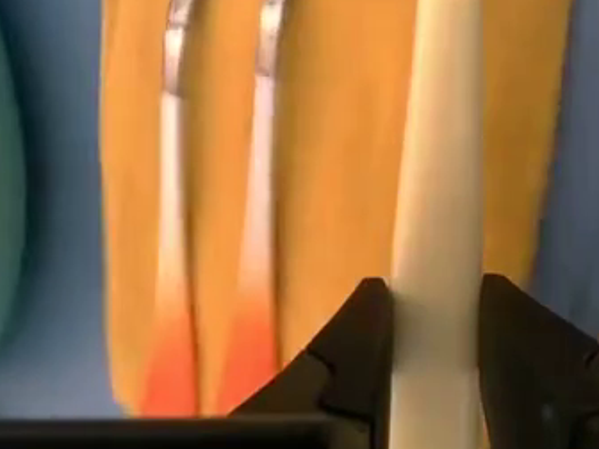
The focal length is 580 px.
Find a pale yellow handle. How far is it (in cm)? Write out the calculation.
Pixel: (437, 234)
Edges: (393, 252), (481, 255)
Span in pixels = √((481 - 393)² + (255 - 252)²) = 88 px
Real span ≈ 1.5 cm
Depth = focal length · real span / span in pixels = 580 · 1.5 / 88 = 9.9 cm
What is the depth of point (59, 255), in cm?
20.3
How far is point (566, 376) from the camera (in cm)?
6.6
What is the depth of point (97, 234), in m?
0.191
